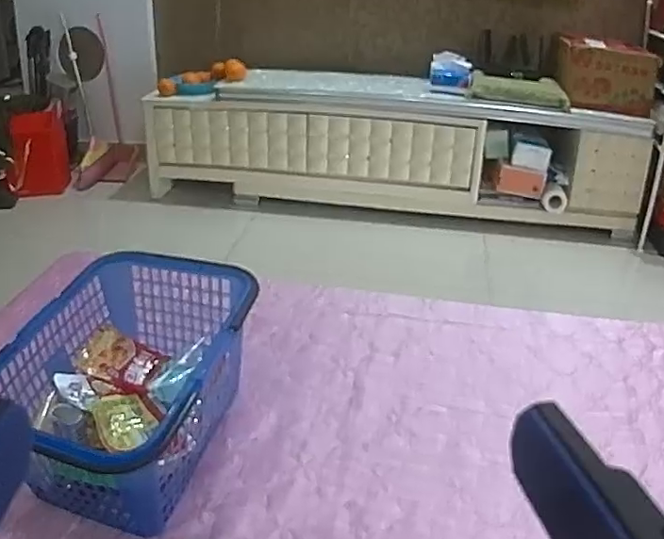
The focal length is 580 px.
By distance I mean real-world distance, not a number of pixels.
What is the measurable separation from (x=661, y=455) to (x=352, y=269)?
1.120 m

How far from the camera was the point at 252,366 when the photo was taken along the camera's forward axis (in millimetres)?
583

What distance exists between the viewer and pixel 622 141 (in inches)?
61.68

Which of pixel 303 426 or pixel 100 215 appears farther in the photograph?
pixel 100 215

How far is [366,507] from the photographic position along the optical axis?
440 mm

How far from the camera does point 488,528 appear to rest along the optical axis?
42.1 cm

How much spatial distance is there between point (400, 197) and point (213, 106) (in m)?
0.638

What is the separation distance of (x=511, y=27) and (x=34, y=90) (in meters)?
1.753

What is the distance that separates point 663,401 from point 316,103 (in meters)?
1.345

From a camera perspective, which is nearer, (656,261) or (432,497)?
(432,497)

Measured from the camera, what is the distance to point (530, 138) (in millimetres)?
1664

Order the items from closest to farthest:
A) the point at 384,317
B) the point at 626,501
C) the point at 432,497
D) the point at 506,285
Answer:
the point at 626,501 → the point at 432,497 → the point at 384,317 → the point at 506,285

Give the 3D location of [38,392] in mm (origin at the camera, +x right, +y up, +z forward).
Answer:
(-243, -106, 433)

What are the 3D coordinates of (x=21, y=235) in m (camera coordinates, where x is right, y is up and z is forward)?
(-0.976, 0.102, 1.637)

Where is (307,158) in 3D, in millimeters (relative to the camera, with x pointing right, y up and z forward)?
(-74, 338, 1749)

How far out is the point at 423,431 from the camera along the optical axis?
516 millimetres

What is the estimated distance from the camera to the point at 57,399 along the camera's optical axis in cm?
44.5

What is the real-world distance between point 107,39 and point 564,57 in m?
1.599

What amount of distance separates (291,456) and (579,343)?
0.357 metres

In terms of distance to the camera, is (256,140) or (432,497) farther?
(256,140)

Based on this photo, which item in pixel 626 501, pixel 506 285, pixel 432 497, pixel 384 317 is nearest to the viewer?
pixel 626 501

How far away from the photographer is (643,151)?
1.567 metres

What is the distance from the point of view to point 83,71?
6.492 ft
